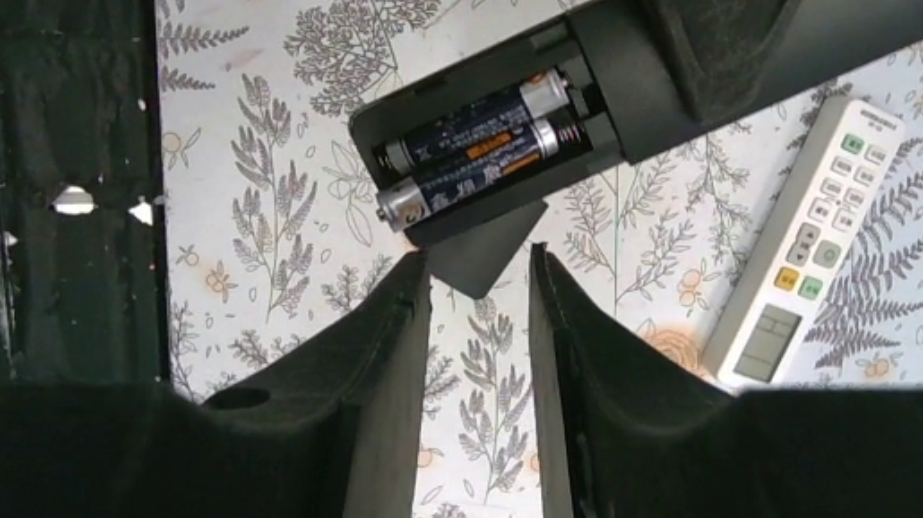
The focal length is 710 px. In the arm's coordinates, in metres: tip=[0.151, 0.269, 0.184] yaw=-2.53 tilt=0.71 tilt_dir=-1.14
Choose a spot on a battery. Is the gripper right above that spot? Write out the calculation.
Battery: at (515, 104)
Spot straight below the gripper: (469, 243)
Gap right in the image ≈ 0.010 m
Gap up in the image ≈ 0.033 m
Image right, in the arm's axes = (cos(yaw), sin(yaw)) = (cos(-2.53), sin(-2.53)) = (-0.819, -0.574)
Image up, in the arm's axes = (-sin(yaw), cos(yaw)) = (0.574, -0.819)
Move = gap right · image right + gap up · image up = 0.010 · (-0.819, -0.574) + 0.033 · (0.574, -0.819) = (0.011, -0.033) m
New position = tip + move = (0.151, 0.269) + (0.011, -0.033) = (0.162, 0.236) m
Length of the move = √(0.011² + (-0.033)²) = 0.035 m
Lined up (within 0.02 m)? 0.035 ≥ 0.02, so no
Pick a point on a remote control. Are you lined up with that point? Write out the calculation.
Remote control: at (837, 174)
Spot straight below the gripper: (469, 243)
Gap right in the image ≈ 0.190 m
Gap up in the image ≈ -0.011 m (as if seen from straight overhead; perspective puts the point's pixel above the landing spot)
Image right, in the arm's axes = (cos(yaw), sin(yaw)) = (cos(-2.53), sin(-2.53)) = (-0.819, -0.574)
Image up, in the arm's axes = (-sin(yaw), cos(yaw)) = (0.574, -0.819)
Move = gap right · image right + gap up · image up = 0.190 · (-0.819, -0.574) + (-0.011) · (0.574, -0.819) = (-0.162, -0.100) m
New position = tip + move = (0.151, 0.269) + (-0.162, -0.100) = (-0.011, 0.169) m
Length of the move = √((-0.162)² + (-0.100)²) = 0.190 m
Lined up (within 0.02 m)? 0.190 ≥ 0.02, so no
